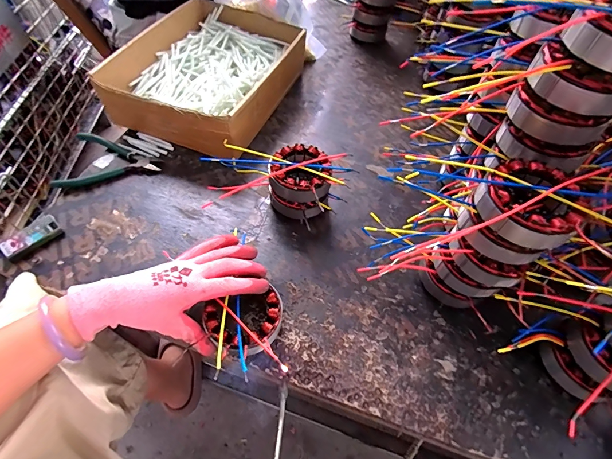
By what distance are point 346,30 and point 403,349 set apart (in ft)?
2.44

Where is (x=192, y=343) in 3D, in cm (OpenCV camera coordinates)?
(-12.1, 12.1, 35.7)

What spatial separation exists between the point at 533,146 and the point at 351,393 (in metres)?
0.32

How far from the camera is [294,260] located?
45.2 centimetres

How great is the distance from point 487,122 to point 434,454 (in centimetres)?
63.1

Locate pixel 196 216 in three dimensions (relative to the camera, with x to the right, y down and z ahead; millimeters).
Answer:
(-157, -19, 482)

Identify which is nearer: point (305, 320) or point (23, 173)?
point (305, 320)

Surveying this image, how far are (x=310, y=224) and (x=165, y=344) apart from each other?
0.43 m

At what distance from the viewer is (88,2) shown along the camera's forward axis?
3.076ft

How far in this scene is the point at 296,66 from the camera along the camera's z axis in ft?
2.14

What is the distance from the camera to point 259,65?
24.22 inches

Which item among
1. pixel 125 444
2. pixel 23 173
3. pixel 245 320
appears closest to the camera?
pixel 245 320

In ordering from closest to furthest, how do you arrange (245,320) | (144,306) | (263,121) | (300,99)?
(144,306) < (245,320) < (263,121) < (300,99)

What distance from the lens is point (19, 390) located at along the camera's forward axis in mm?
302

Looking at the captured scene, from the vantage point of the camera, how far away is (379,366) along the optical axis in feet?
1.25

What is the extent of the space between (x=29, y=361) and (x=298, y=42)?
23.93 inches

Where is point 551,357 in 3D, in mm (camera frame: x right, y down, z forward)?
(277, 145, 379)

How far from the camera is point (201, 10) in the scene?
25.61 inches

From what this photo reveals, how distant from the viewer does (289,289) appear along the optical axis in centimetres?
43.0

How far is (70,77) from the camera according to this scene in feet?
3.56

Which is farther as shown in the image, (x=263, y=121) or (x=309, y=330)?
(x=263, y=121)

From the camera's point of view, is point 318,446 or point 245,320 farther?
point 318,446

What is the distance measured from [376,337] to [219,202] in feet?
0.94
